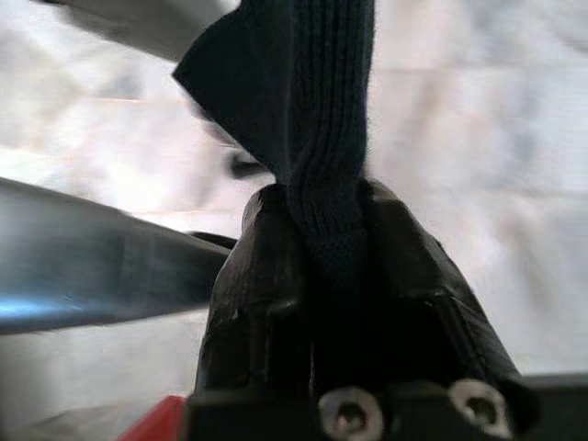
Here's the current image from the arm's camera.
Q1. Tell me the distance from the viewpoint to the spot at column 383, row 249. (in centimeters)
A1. Approximately 6.3 cm.

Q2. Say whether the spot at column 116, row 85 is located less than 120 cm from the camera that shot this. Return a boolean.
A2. true

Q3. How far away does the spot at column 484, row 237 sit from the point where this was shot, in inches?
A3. About 28.0 in from the camera.

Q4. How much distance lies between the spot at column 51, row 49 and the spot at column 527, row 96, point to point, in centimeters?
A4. ~112.8 cm

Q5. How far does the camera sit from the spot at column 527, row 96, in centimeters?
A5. It's about 78.1 cm away.

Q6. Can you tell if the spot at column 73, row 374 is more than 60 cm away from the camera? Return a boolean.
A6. true

